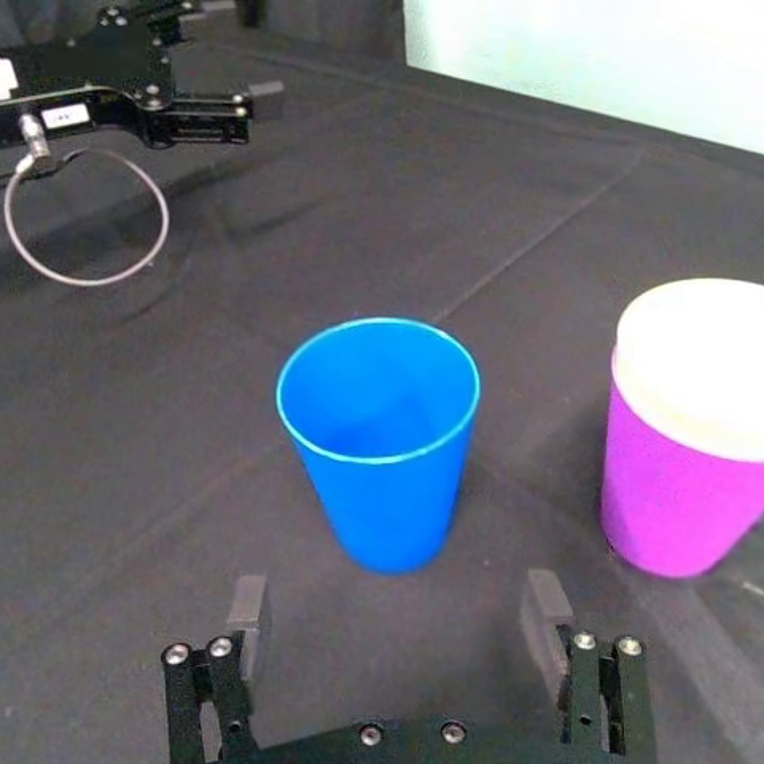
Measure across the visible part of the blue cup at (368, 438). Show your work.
Physical size ≈ 8.8 cm
Opposite edges: (345, 549), (394, 318)
Size in the image = √((394 - 345)² + (549 - 318)²) = 236 px
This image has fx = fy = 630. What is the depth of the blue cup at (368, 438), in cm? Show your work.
Depth = focal length × physical size / size in the image = 630 × 8.8 / 236 = 23.5 cm
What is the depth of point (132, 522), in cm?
27.1
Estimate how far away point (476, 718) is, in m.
0.203
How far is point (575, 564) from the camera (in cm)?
23.6
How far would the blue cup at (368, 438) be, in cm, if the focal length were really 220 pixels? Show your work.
Depth = focal length × physical size / size in the image = 220 × 8.8 / 236 = 8.2 cm
